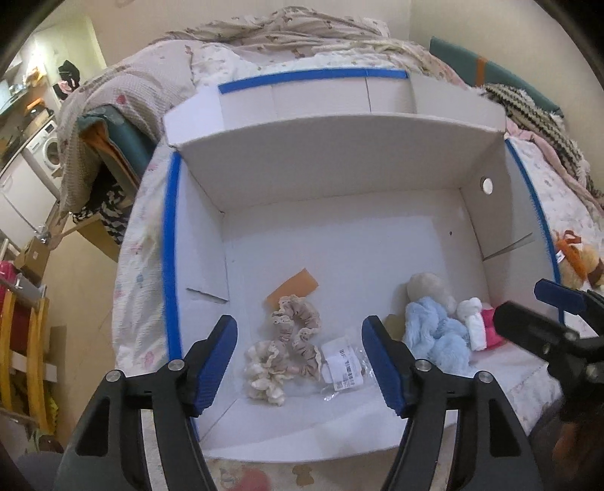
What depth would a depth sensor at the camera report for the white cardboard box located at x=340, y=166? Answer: The depth is 21.7 centimeters.
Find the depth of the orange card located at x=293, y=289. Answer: 23.3 centimeters, roughly.
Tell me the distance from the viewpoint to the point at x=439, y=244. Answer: I'd say 24.9 centimeters.
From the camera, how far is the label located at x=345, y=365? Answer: Approximately 20.9 centimeters.
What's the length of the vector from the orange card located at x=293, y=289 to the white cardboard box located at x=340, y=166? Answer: Around 13.2 centimeters, point to point.
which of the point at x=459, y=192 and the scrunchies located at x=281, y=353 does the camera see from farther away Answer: The point at x=459, y=192.
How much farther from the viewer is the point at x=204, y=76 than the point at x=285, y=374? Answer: That's about 37.2 centimeters.
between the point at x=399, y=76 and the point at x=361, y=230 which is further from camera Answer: I'd go with the point at x=399, y=76.
